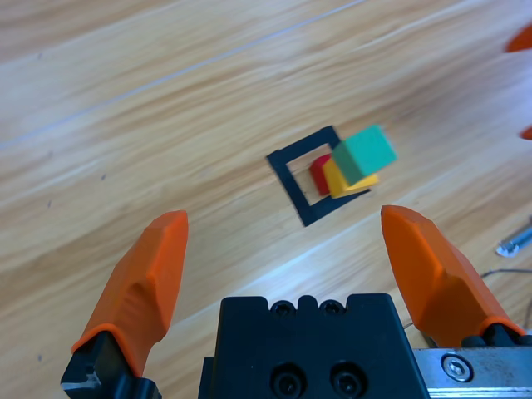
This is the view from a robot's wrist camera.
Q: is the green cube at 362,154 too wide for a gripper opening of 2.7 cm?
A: Yes.
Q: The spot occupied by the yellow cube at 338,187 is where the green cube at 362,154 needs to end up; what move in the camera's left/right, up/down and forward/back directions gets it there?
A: Left by 0.9 cm, down by 2.8 cm, forward by 6.0 cm.
